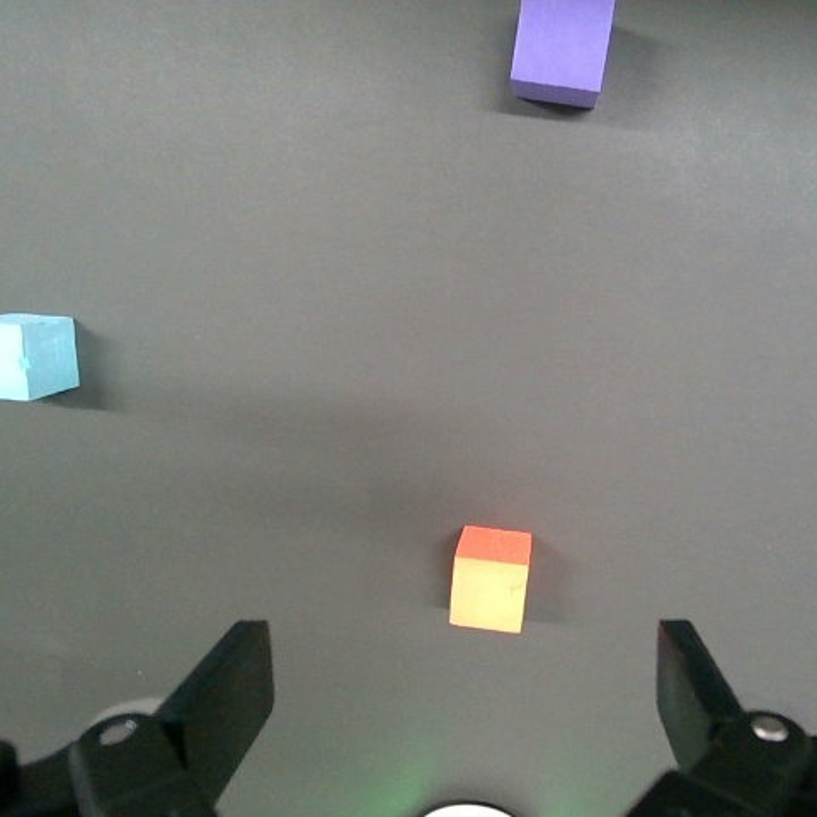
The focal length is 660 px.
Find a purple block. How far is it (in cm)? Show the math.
Pixel: (560, 55)
Edges: (517, 42), (604, 55)
Size in the image = sqrt((604 - 517)^2 + (55 - 42)^2) = 88 px
Real size: about 5.9 cm
Distance from the camera = focal length * real size / size in the image = 660 * 5.9 / 88 = 44.3 cm
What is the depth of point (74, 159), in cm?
53.8
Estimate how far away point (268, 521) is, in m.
0.60
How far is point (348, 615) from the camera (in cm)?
61.4
